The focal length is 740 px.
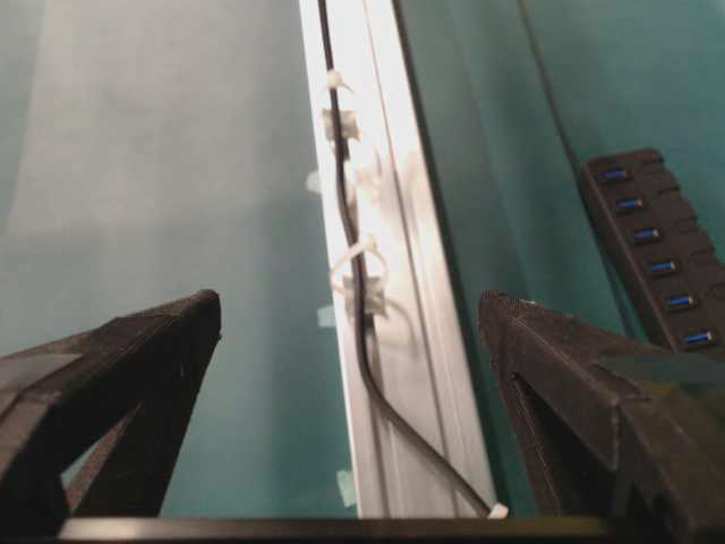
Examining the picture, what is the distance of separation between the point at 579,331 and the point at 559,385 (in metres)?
0.015

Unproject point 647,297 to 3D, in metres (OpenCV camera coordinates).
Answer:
(0.145, 0.006, 0.370)

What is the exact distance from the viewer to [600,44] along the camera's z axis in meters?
0.483

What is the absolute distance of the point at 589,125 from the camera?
1.472ft

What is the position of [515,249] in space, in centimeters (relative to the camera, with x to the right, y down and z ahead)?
(8.6, -1.9, 40.6)

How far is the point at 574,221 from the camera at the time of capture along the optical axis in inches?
16.28

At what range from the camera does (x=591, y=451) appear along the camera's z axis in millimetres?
96

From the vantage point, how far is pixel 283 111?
1.542ft

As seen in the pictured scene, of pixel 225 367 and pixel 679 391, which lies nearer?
pixel 679 391

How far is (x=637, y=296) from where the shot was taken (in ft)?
1.243

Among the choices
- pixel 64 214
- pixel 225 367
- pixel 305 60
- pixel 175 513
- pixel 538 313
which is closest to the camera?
pixel 538 313

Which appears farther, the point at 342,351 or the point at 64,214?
the point at 64,214

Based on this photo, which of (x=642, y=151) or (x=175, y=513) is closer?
(x=175, y=513)

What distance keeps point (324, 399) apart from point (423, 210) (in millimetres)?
112

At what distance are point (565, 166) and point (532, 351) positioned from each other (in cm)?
33.9

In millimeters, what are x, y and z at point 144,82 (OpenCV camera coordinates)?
(-143, -135, 492)

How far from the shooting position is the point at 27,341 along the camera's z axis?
39.6 cm

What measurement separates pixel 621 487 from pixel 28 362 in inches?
3.20

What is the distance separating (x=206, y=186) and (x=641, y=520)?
39.1 centimetres

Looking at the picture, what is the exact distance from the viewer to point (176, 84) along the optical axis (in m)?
0.489

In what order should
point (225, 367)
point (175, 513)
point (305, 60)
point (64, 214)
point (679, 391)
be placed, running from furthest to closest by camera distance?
point (305, 60) → point (64, 214) → point (225, 367) → point (175, 513) → point (679, 391)

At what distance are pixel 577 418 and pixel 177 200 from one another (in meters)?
0.373

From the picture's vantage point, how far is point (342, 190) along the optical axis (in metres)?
0.403
